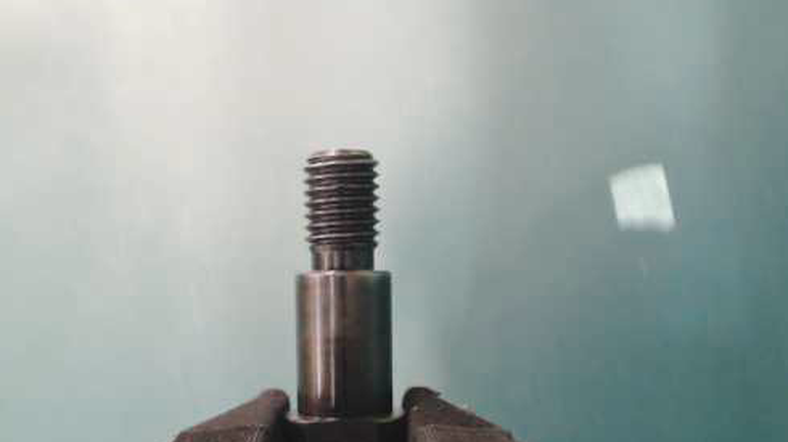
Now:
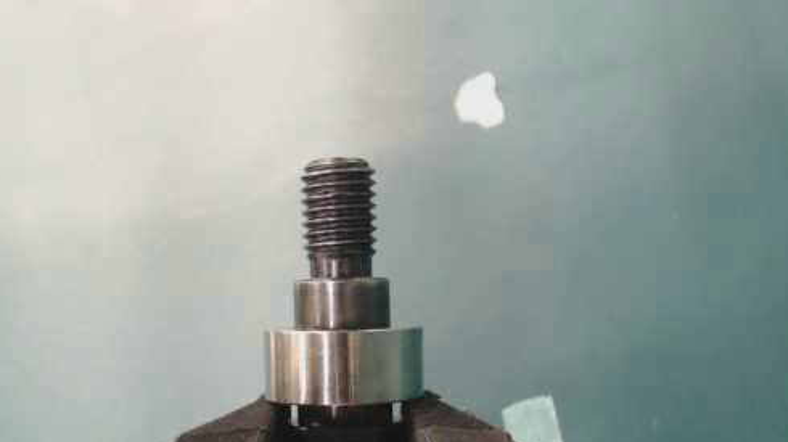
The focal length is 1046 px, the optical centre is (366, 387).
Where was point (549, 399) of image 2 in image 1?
[659, 175]
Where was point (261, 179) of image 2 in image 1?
out of view
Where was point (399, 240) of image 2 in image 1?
[506, 13]
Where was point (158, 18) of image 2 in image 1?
out of view
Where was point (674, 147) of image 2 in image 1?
out of view
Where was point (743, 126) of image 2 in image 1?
out of view
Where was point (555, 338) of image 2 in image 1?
[668, 114]
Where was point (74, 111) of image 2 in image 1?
out of view
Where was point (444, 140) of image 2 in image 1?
out of view
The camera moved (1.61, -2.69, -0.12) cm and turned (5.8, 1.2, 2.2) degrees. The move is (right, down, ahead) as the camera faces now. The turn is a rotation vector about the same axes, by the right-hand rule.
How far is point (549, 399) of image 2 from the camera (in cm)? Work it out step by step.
Same point in image 1: (659, 175)
Lens distortion: small
Without the rotation = (659, 175) rotated by (-5.8, -1.2, -2.2) degrees = (625, 274)
Shift in y = 274 - 399 = -125 px
Pixels from centre = 274 - 387 = -113 px
Depth = (focal length * move down - pixels from centre * move ahead) / shift = (1046 * (-2.69) - (-113) * (-0.12)) / (-125) = (-2813.74 - 13.56) / (-125) = -2827.3 / (-125) = 22.6 cm
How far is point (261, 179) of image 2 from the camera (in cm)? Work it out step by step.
Same point in image 1: out of view, so can't triangulate
Depth ~ 26.0 cm
